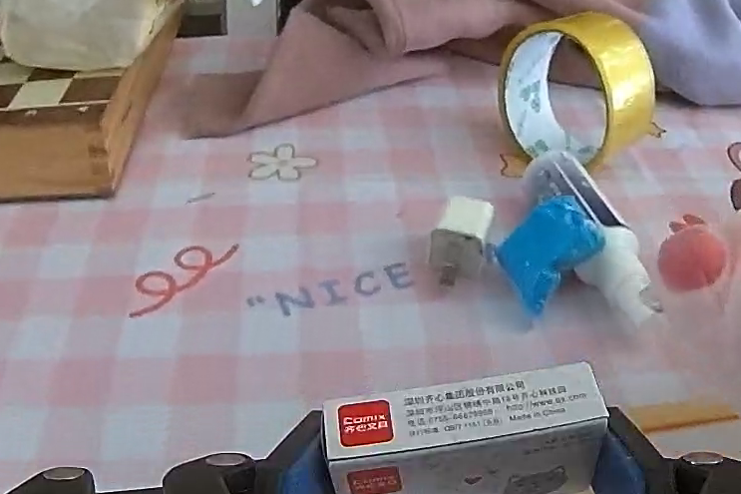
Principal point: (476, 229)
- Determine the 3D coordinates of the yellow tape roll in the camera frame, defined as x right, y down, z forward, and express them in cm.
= (8.0, -10.9, 40.4)
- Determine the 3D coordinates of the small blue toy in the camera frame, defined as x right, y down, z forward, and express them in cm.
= (3.8, -0.4, 32.7)
